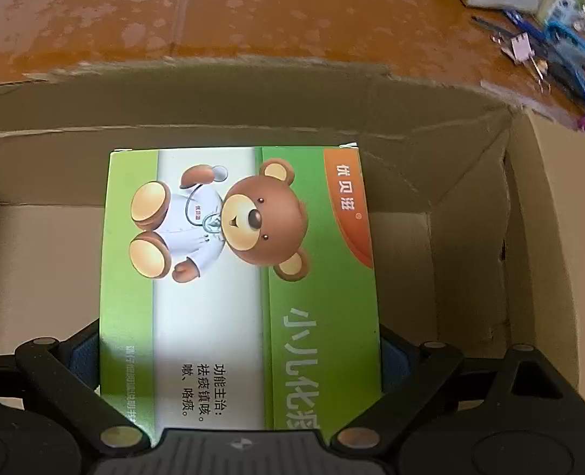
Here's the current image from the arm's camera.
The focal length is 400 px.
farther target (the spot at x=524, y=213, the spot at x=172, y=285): The spot at x=524, y=213.
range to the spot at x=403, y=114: 6.1 inches.
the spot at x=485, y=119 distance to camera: 5.8 inches.
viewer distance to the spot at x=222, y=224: 4.6 inches.
